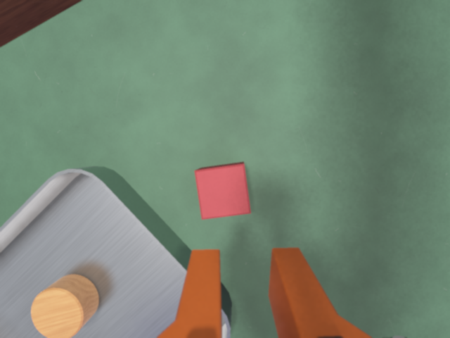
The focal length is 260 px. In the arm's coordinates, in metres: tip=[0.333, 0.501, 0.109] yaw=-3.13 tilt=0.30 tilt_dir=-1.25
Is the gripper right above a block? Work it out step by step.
Block: pixel (222, 190)
Going straight down, the gripper lands at: (242, 207)
Error right in the image ≈ -0.013 m
Error up in the image ≈ 0.018 m
Image right, in the arm's axes = (cos(yaw), sin(yaw)) = (cos(-3.13), sin(-3.13)) = (-1.000, -0.012)
Image up, in the arm's axes = (-sin(yaw), cos(yaw)) = (0.012, -1.000)
Move = error right × image right + error up × image up = -0.013 × (-1.000, -0.012) + 0.018 × (0.012, -1.000) = (0.013, -0.018) m
New position = tip + move = (0.333, 0.501) + (0.013, -0.018) = (0.346, 0.483) m
Length of the move = √(0.013² + (-0.018)²) = 0.022 m
Lined up (within 0.02 m)? 0.022 ≥ 0.02, so no
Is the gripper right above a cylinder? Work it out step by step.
Cylinder: pixel (65, 306)
Going straight down, the gripper lands at: (242, 207)
Error right in the image ≈ -0.131 m
Error up in the image ≈ -0.068 m
Image right, in the arm's axes = (cos(yaw), sin(yaw)) = (cos(-3.13), sin(-3.13)) = (-1.000, -0.012)
Image up, in the arm's axes = (-sin(yaw), cos(yaw)) = (0.012, -1.000)
Move = error right × image right + error up × image up = -0.131 × (-1.000, -0.012) + (-0.068) × (0.012, -1.000) = (0.130, 0.070) m
New position = tip + move = (0.333, 0.501) + (0.130, 0.070) = (0.463, 0.571) m
Length of the move = √(0.130² + 0.070²) = 0.148 m
Lined up (within 0.02 m)? 0.148 ≥ 0.02, so no
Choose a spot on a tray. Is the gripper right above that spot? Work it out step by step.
Tray: pixel (95, 252)
Going straight down, the gripper lands at: (242, 207)
Error right in the image ≈ -0.118 m
Error up in the image ≈ -0.037 m
Image right, in the arm's axes = (cos(yaw), sin(yaw)) = (cos(-3.13), sin(-3.13)) = (-1.000, -0.012)
Image up, in the arm's axes = (-sin(yaw), cos(yaw)) = (0.012, -1.000)
Move = error right × image right + error up × image up = -0.118 × (-1.000, -0.012) + (-0.037) × (0.012, -1.000) = (0.118, 0.038) m
New position = tip + move = (0.333, 0.501) + (0.118, 0.038) = (0.451, 0.539) m
Length of the move = √(0.118² + 0.038²) = 0.124 m
Lined up (within 0.02 m)? 0.124 ≥ 0.02, so no
